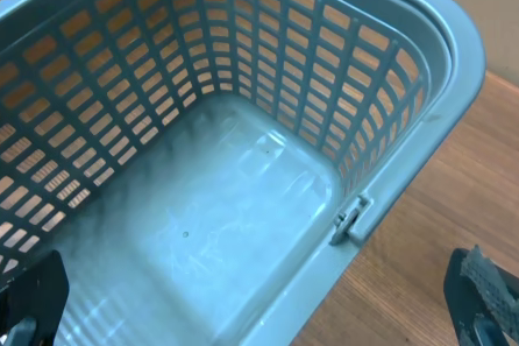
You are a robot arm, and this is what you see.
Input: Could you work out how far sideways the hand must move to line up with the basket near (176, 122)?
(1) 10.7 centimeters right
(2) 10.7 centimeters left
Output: 2
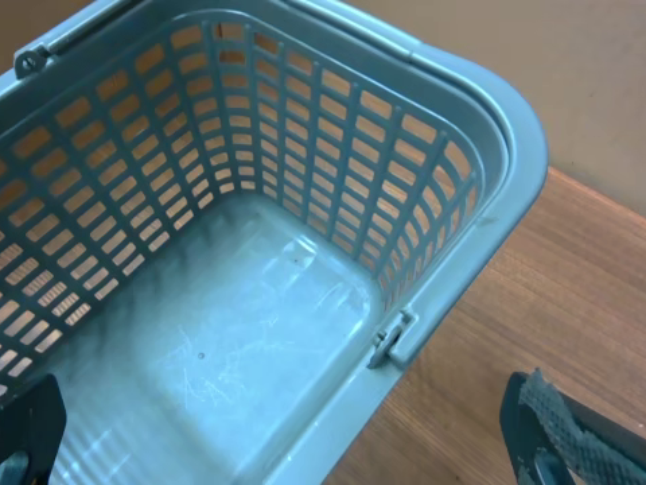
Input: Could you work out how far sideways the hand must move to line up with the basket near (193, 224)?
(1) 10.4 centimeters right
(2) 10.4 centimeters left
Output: 2
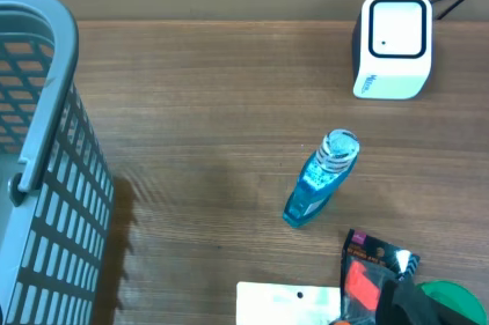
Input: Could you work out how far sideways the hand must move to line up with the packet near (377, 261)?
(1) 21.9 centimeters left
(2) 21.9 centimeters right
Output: 2
